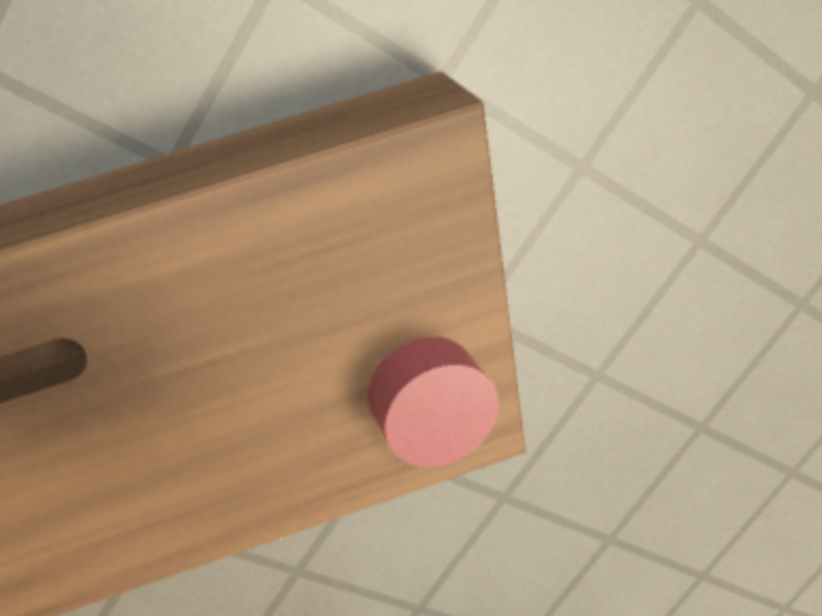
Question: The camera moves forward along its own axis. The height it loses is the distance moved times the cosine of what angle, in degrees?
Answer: 34

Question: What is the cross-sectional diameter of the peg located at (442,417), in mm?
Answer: 16

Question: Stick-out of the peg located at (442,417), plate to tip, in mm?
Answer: 8

